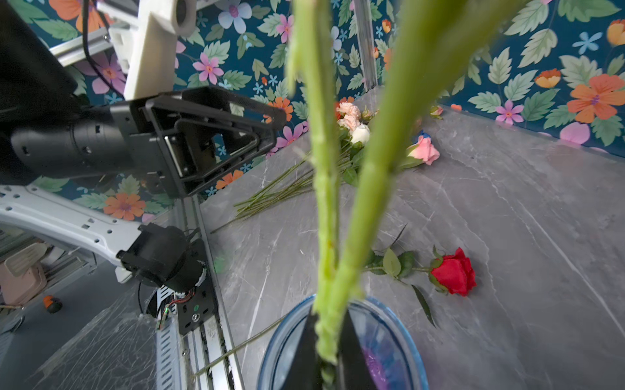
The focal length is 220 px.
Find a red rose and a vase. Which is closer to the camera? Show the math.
Red rose: at (454, 274), depth ≈ 30.6 cm
Vase: at (387, 344), depth ≈ 14.4 cm
Compare the depths: 14.4 < 30.6
Closer to the camera: vase
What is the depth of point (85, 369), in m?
0.406
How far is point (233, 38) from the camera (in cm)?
58.0
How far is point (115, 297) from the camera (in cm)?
49.7
